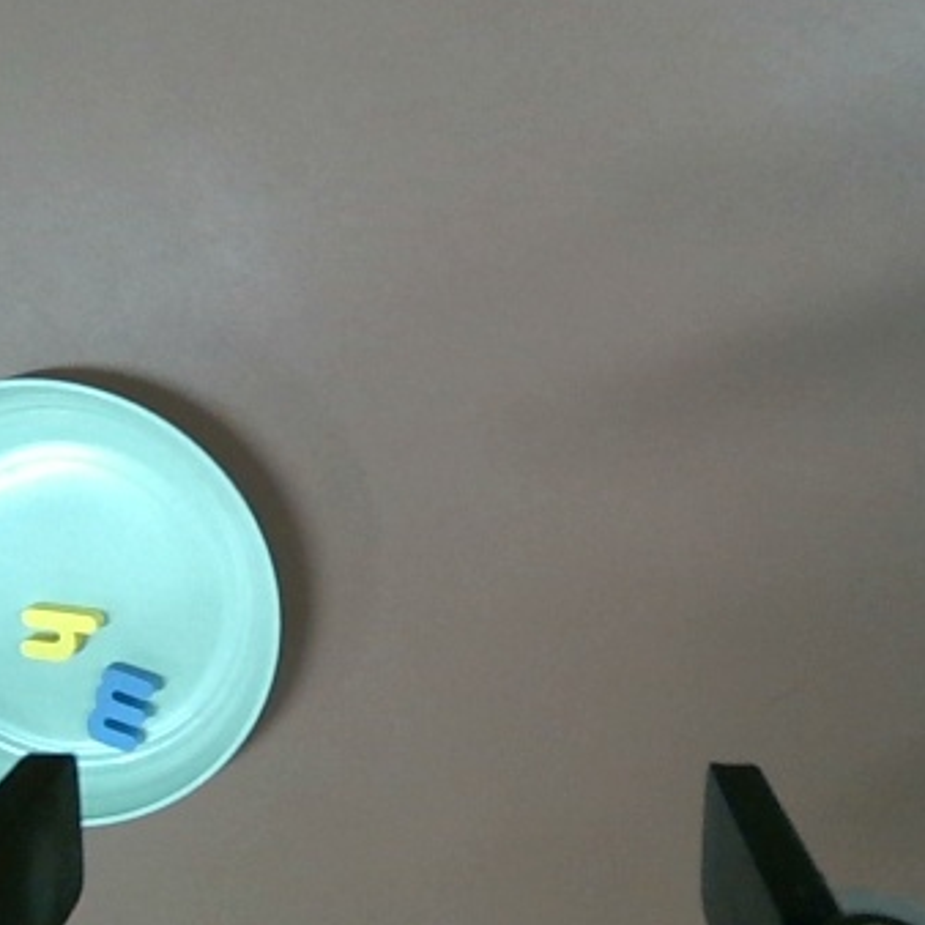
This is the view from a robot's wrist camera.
[request] How far ahead of your fingertips is the green plate located at (12,496), counting only the way the gripper faces?
(a) 6.1 cm (b) 13.4 cm (c) 29.6 cm (d) 2.8 cm
[reply] (c) 29.6 cm
[request] how far left or right do the fingers have to go to be in line with the green plate located at (12,496)
(a) 18.6 cm left (b) 18.6 cm right
[reply] (a) 18.6 cm left
